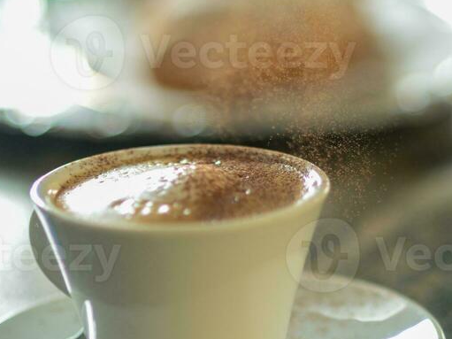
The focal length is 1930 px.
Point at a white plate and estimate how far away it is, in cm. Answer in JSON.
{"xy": [119, 80], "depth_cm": 97.2}
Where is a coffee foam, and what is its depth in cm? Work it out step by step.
Position in the image: (185, 185)
Endpoints: (49, 193), (320, 177)
Size in the image = √((320 − 49)² + (193 − 177)²) = 271 px
True size ≈ 8.3 cm
Distance from the camera = focal length × true size / size in the image = 1930 × 8.3 / 271 = 59.1 cm
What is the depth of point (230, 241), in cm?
56.0
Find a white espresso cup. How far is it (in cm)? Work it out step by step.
Position in the image: (180, 290)
Endpoints: (32, 243), (286, 327)
Size in the image = √((286 − 32)² + (327 − 243)²) = 268 px
True size ≈ 8.0 cm
Distance from the camera = focal length × true size / size in the image = 1930 × 8.0 / 268 = 57.6 cm
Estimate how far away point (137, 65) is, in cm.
99.1
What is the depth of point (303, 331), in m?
0.63
